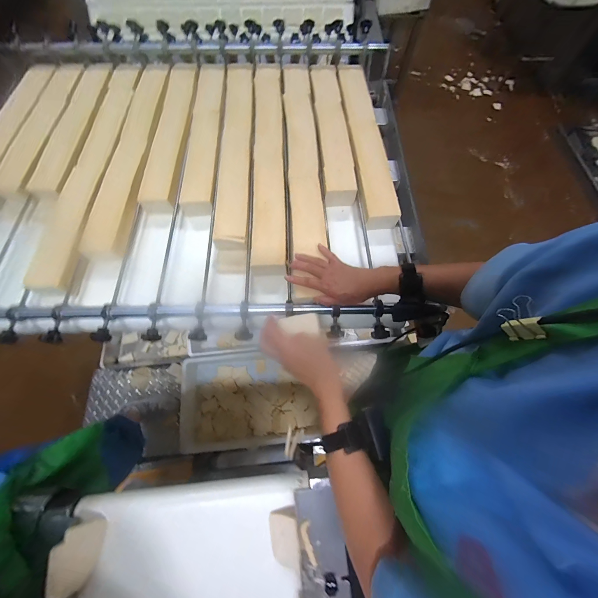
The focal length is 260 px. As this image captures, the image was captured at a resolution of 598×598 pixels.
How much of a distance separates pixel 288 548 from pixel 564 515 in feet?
1.463

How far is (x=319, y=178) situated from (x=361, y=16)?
3.900 ft

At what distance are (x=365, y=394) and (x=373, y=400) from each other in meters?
0.021

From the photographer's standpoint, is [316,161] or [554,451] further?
[316,161]

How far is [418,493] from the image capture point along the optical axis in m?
0.246

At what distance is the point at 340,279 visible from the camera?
0.495m

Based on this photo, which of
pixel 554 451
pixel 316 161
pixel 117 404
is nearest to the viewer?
pixel 554 451

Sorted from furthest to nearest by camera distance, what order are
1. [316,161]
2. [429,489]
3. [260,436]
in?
[260,436], [316,161], [429,489]

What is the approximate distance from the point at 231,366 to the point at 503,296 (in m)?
1.281

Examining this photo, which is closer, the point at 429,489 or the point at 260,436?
the point at 429,489

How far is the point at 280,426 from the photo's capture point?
1.181 metres

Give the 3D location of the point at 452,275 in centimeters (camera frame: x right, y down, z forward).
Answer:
(25.3, -3.8, 42.5)

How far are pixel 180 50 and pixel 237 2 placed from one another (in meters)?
0.625

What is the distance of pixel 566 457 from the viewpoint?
0.155m

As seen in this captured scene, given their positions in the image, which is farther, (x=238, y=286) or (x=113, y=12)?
(x=113, y=12)

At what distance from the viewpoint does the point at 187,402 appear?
4.066ft

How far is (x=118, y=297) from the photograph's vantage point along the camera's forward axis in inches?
24.10

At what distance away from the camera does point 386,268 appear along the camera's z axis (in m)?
0.476

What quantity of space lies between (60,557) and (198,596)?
0.239 meters

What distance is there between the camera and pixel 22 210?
0.668 meters

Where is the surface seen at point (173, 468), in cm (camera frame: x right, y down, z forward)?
(-59.6, 80.5, 122.1)

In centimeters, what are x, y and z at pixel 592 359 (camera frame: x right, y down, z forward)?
(18.6, 3.8, 16.3)

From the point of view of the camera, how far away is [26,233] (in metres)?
0.657
